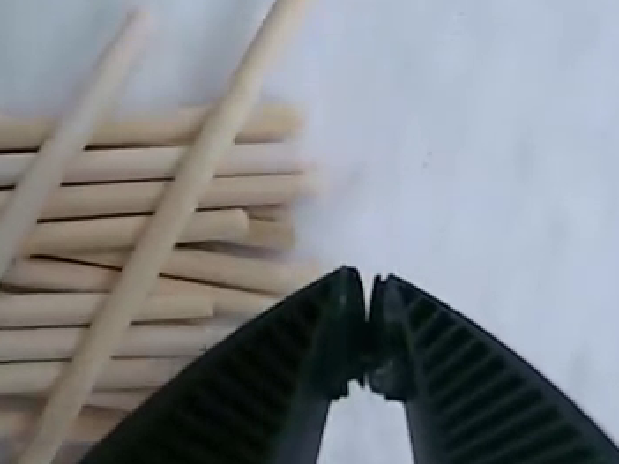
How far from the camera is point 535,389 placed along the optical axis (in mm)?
104

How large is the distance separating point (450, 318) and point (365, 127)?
0.060 m

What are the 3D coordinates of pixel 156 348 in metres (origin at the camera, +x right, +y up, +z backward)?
(-0.030, -0.023, -0.161)

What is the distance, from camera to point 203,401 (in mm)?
107

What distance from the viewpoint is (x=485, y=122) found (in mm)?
170

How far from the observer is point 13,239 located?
0.157 m

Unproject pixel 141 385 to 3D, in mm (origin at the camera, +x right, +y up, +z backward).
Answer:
(-32, -30, -162)

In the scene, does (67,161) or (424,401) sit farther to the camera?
(67,161)

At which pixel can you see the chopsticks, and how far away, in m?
(36, 246), 0.159 m

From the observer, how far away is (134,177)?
0.160 m

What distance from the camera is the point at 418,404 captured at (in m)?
0.104

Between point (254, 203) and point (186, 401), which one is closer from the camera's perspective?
point (186, 401)

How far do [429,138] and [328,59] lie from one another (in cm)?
2.7

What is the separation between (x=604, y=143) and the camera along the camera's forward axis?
171 millimetres

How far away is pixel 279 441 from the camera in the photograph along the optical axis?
100mm

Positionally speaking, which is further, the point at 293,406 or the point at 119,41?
the point at 119,41

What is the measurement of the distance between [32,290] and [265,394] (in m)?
0.073

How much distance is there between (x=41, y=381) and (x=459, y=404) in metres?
0.090
